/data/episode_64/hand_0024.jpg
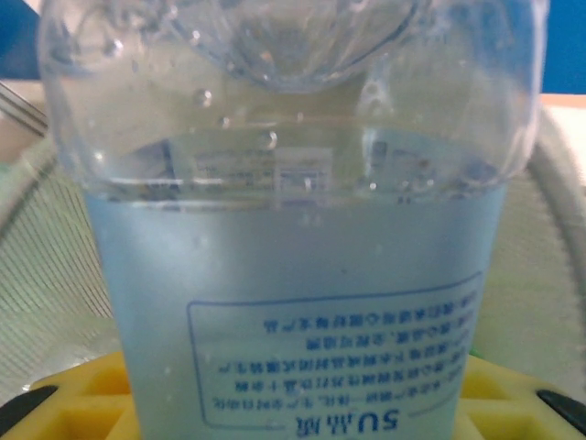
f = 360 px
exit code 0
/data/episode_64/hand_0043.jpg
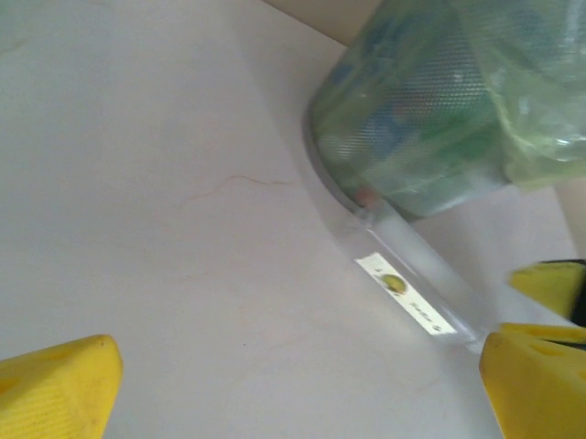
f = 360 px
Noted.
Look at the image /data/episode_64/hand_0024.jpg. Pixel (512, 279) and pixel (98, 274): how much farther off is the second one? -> 3.8 inches
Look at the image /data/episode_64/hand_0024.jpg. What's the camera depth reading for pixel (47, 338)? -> 7.5 inches
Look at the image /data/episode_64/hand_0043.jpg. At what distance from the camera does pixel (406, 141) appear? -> 12.7 inches
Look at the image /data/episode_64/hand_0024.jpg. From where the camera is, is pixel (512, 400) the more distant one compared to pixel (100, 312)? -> No
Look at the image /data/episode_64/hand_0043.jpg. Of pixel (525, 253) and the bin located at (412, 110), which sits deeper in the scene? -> Pixel (525, 253)
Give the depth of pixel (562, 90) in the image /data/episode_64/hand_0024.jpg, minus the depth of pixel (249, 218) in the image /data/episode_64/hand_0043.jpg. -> -3.4 inches
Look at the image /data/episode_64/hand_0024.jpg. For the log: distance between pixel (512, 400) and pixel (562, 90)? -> 11.5 inches
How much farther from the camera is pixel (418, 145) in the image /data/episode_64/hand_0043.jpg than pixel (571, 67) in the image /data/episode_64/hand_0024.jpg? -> 2.6 inches
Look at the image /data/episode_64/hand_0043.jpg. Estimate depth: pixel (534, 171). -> 11.4 inches
